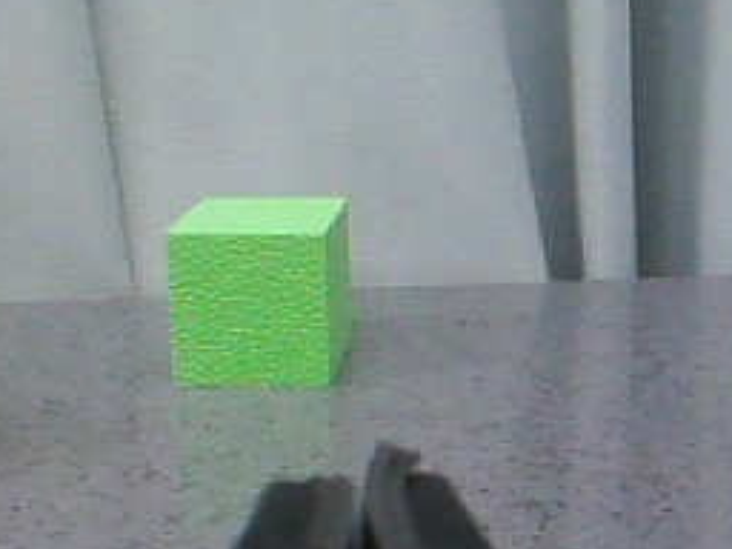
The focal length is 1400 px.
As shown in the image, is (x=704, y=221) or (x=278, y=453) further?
(x=704, y=221)

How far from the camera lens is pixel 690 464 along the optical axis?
1.464ft

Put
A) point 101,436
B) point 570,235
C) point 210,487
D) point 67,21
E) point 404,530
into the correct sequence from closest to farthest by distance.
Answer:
point 404,530 → point 210,487 → point 101,436 → point 67,21 → point 570,235

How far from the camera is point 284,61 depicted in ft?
2.120

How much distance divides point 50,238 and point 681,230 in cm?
30.4

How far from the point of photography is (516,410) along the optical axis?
498 millimetres

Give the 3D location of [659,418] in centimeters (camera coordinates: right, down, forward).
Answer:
(10.1, 5.0, 48.5)

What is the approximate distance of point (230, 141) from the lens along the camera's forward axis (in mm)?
656

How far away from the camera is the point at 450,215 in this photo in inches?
25.83

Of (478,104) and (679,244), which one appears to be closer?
(478,104)

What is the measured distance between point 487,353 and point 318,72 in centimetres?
16.7

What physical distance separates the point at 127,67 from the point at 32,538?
296 mm

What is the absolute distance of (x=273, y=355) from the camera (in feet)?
1.716

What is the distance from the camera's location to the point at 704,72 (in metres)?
0.666

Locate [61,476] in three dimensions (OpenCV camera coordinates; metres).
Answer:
(-0.098, 0.065, 0.452)

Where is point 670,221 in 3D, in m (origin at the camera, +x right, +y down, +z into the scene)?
(0.150, -0.026, 0.690)

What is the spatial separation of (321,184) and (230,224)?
0.137m

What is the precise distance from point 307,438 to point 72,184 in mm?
226

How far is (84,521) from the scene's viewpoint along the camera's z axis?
41.6cm

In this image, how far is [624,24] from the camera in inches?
25.40

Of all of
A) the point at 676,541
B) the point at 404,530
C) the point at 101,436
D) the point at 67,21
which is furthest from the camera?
the point at 67,21

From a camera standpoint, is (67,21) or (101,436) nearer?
(101,436)

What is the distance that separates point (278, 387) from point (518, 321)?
125mm
